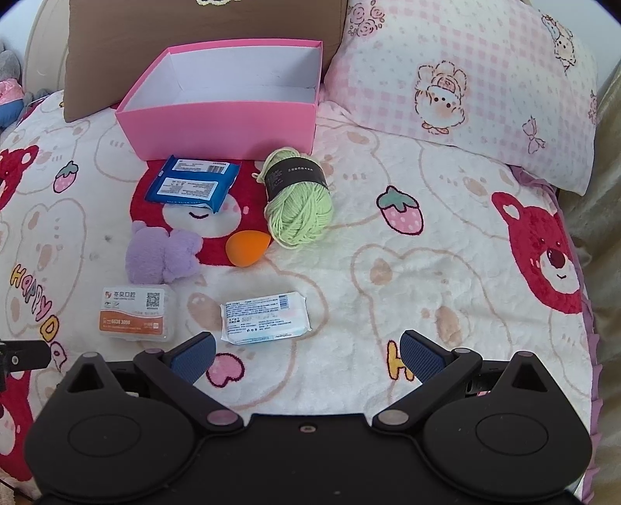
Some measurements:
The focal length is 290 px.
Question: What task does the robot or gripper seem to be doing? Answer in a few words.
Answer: Picking up small items from a bed, perhaps to put in the box

Question: Find the depth of point <497, 281>. Write numbers in words.
Answer: thirty-three centimetres

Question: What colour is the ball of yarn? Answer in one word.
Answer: Green

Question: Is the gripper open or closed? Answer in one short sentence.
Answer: The gripper is open.

Question: Which is the more faraway one, the blanket at <446, 253> or point <265, 66>?
Answer: point <265, 66>

